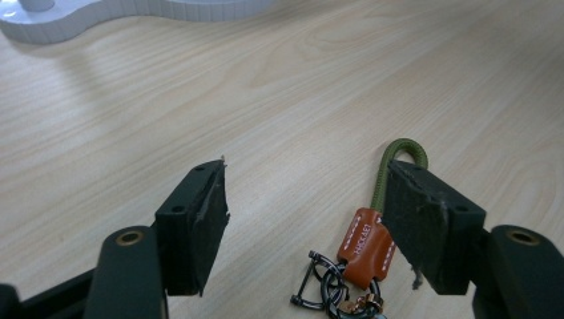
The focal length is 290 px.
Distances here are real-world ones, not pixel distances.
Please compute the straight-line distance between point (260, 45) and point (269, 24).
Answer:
About 3.4 centimetres, straight-line.
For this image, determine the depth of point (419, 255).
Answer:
7.7 centimetres or so.
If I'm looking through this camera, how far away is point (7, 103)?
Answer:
17.1 centimetres or so.
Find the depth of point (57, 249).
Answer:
Depth: 13.1 centimetres.
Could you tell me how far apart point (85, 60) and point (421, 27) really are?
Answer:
Just about 29.8 centimetres.
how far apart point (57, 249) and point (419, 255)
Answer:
My estimate is 15.0 centimetres.
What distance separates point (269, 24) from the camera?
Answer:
It's roughly 25.5 centimetres from the lens.
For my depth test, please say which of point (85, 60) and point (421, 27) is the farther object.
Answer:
That would be point (421, 27).
